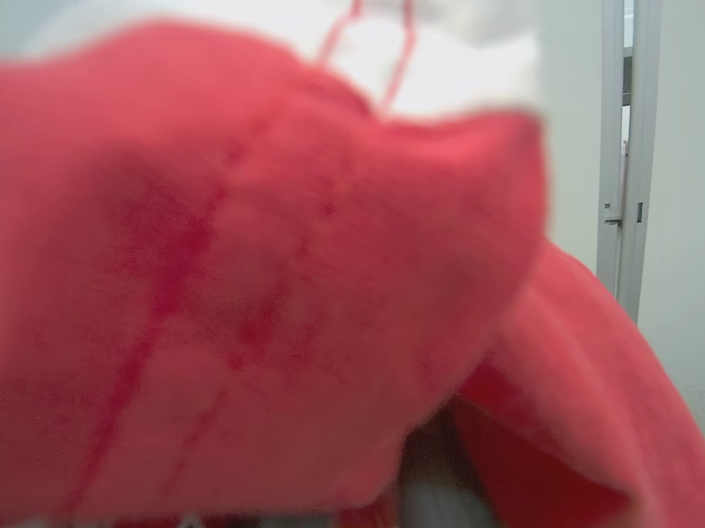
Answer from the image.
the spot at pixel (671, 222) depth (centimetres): 68
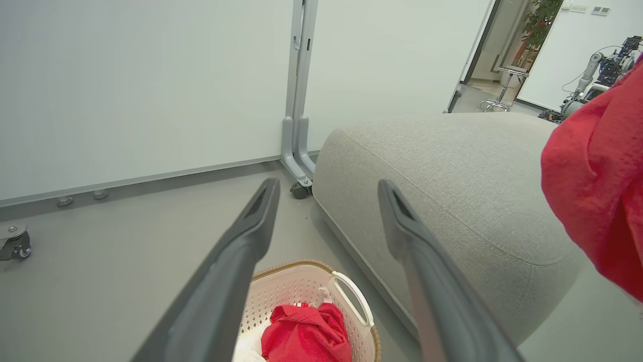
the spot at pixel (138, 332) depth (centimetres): 46
